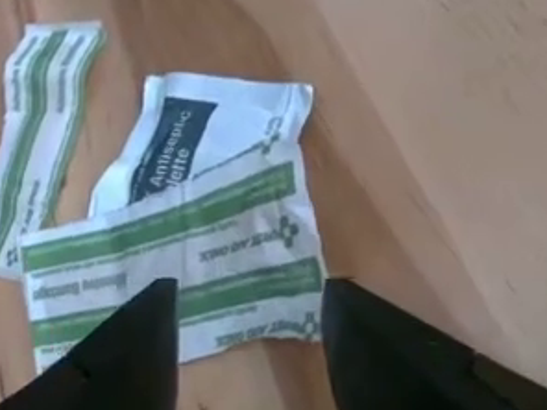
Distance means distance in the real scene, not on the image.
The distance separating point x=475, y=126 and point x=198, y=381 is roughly 3 inches.
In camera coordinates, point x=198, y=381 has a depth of 5 inches.
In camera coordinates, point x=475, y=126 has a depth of 5 inches.
